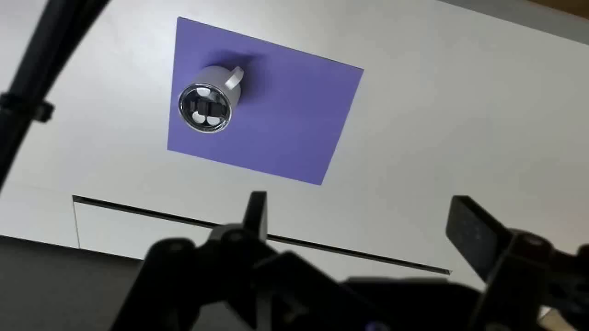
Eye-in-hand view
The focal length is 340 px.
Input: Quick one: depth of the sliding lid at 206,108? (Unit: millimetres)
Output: about 542 millimetres
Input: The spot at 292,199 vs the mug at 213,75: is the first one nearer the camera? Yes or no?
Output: no
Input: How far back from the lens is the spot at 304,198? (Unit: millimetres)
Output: about 758 millimetres
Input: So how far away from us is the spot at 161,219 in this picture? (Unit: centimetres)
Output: about 79.4 centimetres
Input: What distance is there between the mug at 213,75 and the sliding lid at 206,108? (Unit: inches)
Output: about 2.2 inches
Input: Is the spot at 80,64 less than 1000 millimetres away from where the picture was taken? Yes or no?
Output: yes
